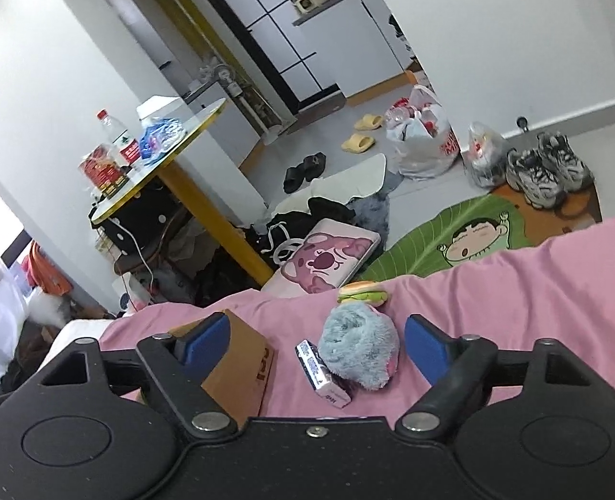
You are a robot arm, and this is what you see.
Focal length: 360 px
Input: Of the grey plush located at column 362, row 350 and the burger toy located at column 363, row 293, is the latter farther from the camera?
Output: yes
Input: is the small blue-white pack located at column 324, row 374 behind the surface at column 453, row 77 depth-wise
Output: no
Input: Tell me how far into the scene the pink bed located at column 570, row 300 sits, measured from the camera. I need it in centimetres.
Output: Roughly 24.8 centimetres.
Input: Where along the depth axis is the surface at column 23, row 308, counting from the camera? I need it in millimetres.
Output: It's 1979 millimetres away.
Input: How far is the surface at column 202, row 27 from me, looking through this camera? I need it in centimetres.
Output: I'd say 256.2 centimetres.
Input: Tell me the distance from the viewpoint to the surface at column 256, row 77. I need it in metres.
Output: Around 2.871 metres.
